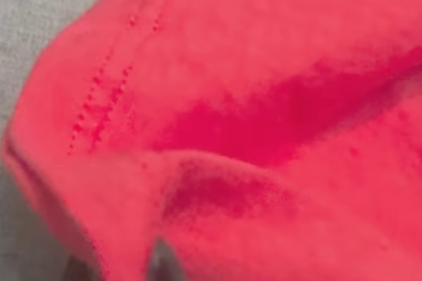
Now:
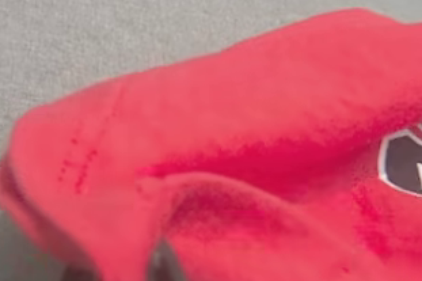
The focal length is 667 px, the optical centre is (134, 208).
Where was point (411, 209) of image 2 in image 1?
out of view
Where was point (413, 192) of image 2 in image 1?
out of view
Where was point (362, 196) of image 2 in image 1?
out of view
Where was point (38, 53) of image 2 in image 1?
out of view
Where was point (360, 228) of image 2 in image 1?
out of view
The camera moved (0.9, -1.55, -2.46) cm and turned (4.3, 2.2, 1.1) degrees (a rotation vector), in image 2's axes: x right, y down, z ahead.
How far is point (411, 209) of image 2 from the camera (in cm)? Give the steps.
Match in image 1: out of view, so can't triangulate
Depth ~ 21.6 cm
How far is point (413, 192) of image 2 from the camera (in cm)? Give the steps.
Match in image 1: out of view, so can't triangulate
Depth ~ 22.7 cm
